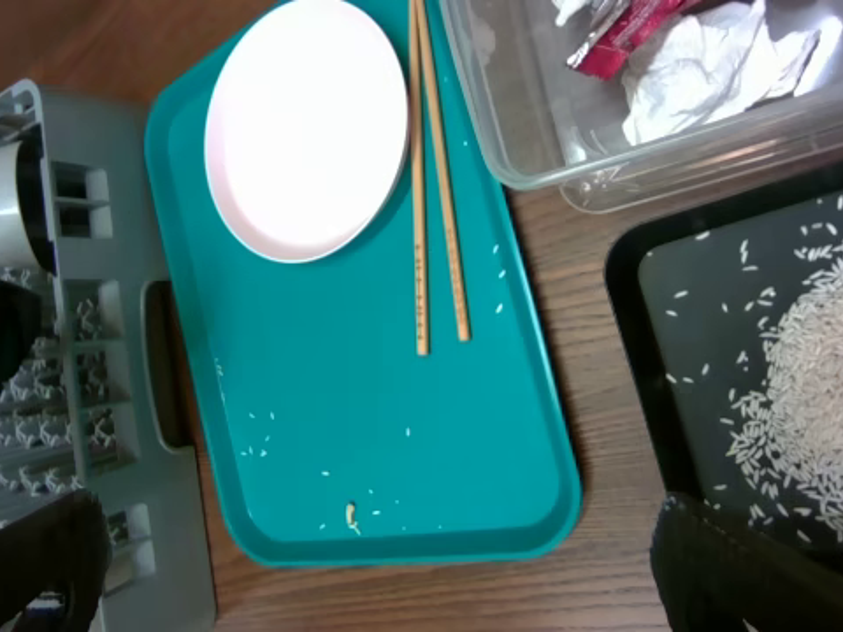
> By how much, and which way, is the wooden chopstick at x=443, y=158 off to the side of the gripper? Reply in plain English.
The side offset from the fingertips to the wooden chopstick at x=443, y=158 works out to 4.0 centimetres to the right.
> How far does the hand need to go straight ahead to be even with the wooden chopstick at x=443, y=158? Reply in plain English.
The remaining forward travel before the fingers are even with the wooden chopstick at x=443, y=158 is 30.5 centimetres.
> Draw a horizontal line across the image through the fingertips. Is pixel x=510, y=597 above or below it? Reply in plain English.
Pixel x=510, y=597 appears below the fingertips in the image.
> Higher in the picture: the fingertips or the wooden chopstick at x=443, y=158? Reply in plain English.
The wooden chopstick at x=443, y=158 is higher in the picture.
